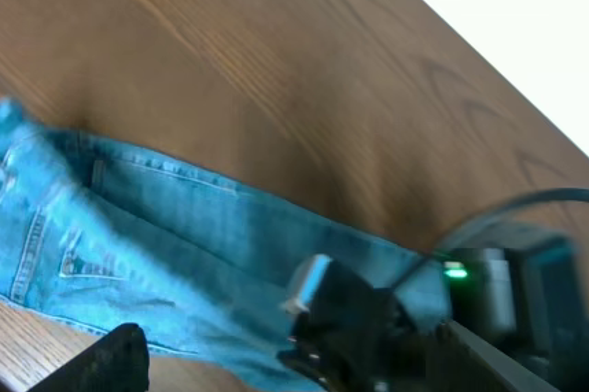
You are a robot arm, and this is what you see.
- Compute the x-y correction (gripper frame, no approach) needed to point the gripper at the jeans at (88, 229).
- 18.6 centimeters to the left and 14.5 centimeters down
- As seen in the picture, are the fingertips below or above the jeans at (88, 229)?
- below
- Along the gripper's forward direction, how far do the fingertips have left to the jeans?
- 28.4 centimeters
